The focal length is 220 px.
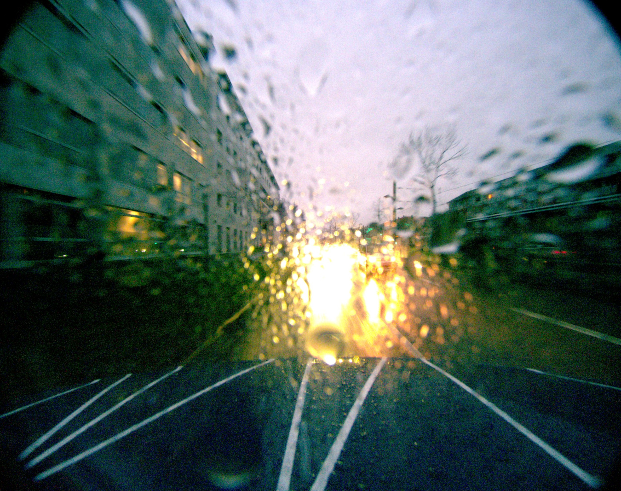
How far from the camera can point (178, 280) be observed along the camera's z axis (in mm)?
7643

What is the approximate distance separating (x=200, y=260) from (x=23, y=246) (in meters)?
8.55

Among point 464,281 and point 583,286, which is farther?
point 464,281

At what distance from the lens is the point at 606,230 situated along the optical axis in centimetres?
3232

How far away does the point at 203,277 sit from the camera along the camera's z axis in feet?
27.6

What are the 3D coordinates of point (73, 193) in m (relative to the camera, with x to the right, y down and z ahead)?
(-9.80, -2.24, 8.96)

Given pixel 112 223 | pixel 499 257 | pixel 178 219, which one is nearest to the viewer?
pixel 499 257

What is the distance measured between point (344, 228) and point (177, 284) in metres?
48.1

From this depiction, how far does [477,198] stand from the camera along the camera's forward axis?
183 feet

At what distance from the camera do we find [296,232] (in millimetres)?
29084

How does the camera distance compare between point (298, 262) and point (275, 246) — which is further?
point (275, 246)

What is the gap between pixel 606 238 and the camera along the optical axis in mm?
32494

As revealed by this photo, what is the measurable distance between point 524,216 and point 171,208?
62.7ft

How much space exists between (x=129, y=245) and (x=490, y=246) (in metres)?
18.4

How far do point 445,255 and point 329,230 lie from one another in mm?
54903

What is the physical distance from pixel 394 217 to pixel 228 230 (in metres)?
19.3

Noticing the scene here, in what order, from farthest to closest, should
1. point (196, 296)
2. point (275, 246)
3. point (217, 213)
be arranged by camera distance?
point (275, 246) → point (217, 213) → point (196, 296)

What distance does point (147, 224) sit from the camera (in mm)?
13793

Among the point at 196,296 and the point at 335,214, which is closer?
the point at 196,296

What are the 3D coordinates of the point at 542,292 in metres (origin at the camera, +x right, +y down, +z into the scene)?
(7.31, 1.40, 6.91)

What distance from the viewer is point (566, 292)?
20.7 feet

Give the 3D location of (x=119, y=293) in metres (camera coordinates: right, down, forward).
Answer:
(-4.83, 1.15, 5.48)

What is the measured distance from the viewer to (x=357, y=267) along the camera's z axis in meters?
14.8
